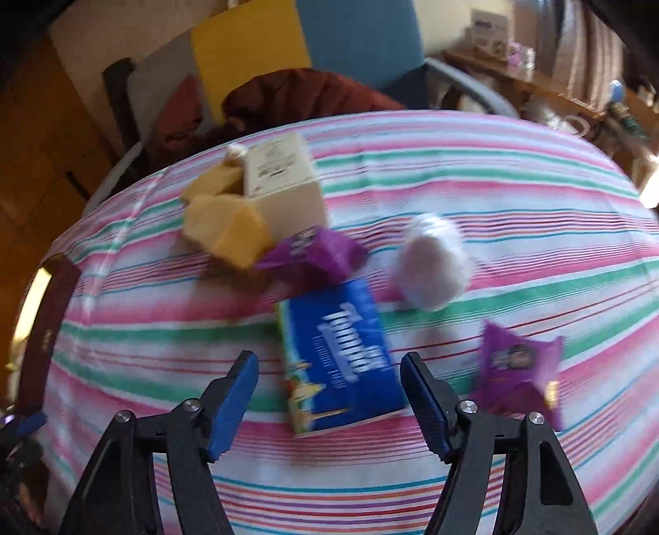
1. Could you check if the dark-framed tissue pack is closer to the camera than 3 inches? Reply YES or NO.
I don't see any dark-framed tissue pack in this image.
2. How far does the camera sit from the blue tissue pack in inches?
4.7 inches.
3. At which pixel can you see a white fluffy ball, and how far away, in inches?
[431, 264], 5.0 inches
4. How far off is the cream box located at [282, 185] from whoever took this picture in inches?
I'd say 6.2 inches.
